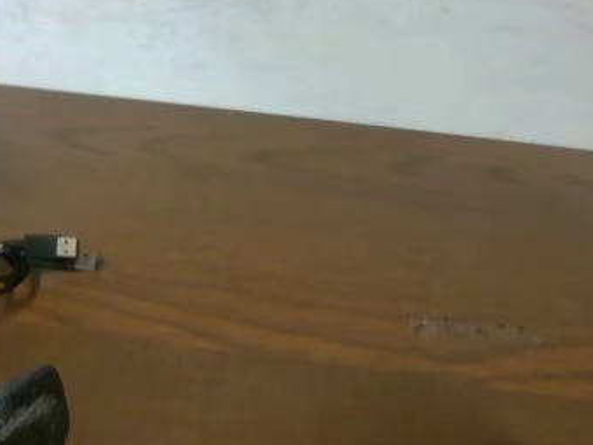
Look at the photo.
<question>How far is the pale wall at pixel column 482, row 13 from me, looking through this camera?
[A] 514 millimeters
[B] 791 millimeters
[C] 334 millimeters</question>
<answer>A</answer>
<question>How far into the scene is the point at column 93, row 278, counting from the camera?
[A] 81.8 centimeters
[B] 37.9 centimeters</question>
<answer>B</answer>
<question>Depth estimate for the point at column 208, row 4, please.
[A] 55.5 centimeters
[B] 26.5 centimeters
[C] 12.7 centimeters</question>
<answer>A</answer>
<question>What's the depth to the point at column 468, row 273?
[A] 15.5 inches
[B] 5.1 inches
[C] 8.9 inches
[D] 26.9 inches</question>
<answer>A</answer>
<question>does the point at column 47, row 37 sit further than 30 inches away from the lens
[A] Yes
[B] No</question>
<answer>B</answer>
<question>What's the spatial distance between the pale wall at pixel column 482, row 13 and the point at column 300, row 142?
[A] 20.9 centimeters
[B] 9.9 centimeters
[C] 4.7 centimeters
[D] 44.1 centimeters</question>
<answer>A</answer>
